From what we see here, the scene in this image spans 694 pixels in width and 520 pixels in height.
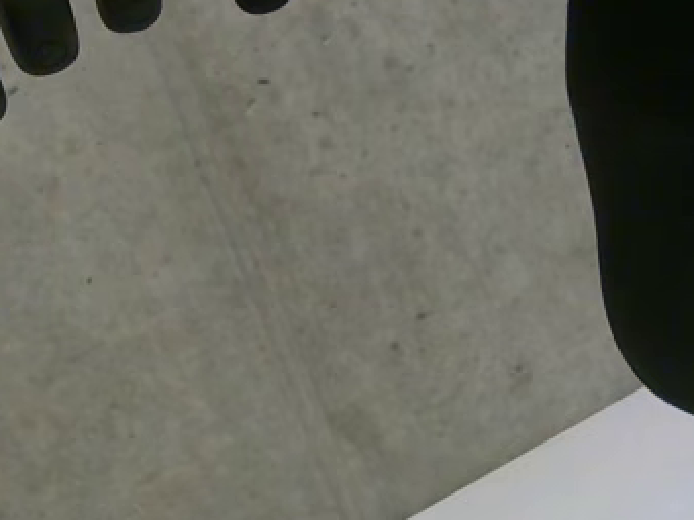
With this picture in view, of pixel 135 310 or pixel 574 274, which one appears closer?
pixel 135 310

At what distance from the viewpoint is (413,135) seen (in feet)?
2.57

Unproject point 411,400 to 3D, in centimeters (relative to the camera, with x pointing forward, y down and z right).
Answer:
(76.5, 13.4, 6.0)

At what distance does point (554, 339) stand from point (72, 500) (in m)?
0.49

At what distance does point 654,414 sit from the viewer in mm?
776

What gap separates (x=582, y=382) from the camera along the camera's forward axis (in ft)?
2.75

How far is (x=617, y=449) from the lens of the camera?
729 millimetres

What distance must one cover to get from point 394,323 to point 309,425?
0.13 metres

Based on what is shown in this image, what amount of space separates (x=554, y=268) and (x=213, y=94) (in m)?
0.38

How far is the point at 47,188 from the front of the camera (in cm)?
65.5

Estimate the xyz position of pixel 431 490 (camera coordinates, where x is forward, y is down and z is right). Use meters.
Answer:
(0.767, 0.220, 0.080)

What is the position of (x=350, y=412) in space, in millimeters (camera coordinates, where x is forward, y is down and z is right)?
(742, 142, 2)

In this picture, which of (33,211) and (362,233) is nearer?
(33,211)

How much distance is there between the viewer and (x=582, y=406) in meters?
0.83

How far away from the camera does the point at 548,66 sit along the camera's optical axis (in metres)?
0.84

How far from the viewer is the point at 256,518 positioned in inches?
27.65

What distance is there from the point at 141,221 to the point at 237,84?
0.15 metres

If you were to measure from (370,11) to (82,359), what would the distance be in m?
0.42

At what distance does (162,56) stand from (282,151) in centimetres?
13.6

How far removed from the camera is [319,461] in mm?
728
